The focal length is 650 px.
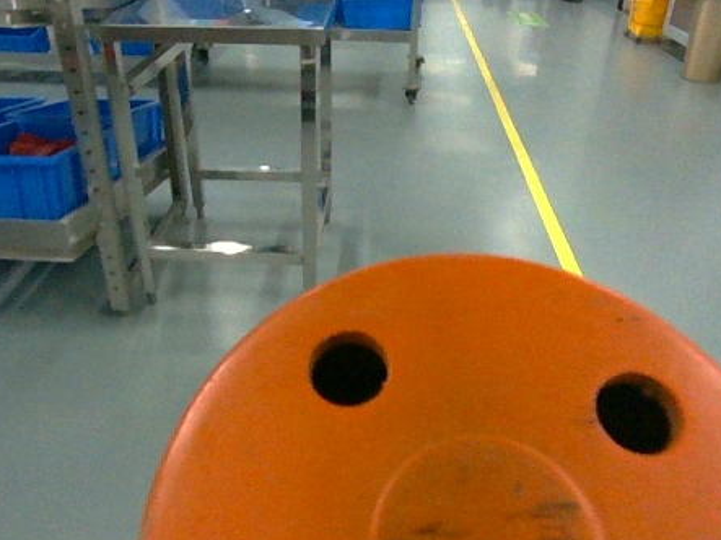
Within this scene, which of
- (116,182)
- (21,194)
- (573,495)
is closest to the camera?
(573,495)

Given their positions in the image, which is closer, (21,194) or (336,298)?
(336,298)

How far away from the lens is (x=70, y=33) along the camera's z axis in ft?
4.683

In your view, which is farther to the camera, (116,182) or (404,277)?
(116,182)

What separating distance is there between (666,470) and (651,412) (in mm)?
10

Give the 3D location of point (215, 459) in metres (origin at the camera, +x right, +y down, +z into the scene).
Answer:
(-0.016, 0.021, 0.072)

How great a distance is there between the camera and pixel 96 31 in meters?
1.487

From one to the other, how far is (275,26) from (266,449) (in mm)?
1550

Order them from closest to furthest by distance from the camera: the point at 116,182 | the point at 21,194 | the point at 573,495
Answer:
1. the point at 573,495
2. the point at 21,194
3. the point at 116,182

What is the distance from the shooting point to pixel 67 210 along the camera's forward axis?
1.596 metres

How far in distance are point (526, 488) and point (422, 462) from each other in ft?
0.037

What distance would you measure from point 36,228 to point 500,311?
65.73 inches

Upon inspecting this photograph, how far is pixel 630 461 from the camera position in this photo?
0.238 ft

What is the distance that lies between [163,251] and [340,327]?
71.32 inches

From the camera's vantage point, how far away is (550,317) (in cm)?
8.3

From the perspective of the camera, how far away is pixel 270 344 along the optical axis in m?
0.081

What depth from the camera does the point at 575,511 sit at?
0.069 meters

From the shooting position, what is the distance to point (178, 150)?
224.1 cm

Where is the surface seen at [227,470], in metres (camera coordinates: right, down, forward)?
(-0.015, 0.022, 0.071)

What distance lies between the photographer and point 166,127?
7.254ft

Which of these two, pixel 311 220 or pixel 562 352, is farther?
pixel 311 220

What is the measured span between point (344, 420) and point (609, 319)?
0.035m

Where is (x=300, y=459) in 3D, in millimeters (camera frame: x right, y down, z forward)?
(-7, 21, 73)
